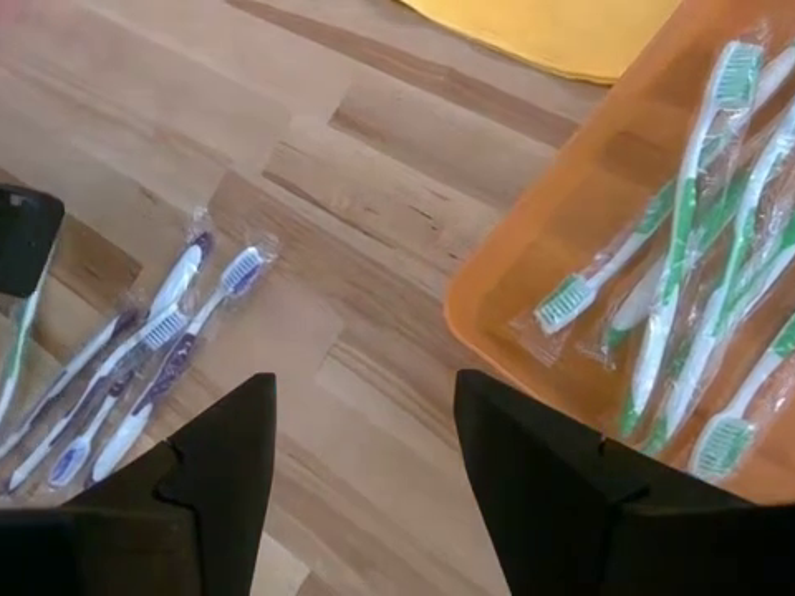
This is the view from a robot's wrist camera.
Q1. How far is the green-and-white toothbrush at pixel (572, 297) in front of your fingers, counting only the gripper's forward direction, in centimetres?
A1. 15 cm.

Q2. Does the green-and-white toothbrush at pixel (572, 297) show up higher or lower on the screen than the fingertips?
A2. Higher.

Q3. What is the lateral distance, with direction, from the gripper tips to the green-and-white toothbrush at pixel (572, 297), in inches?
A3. Right by 4 in.

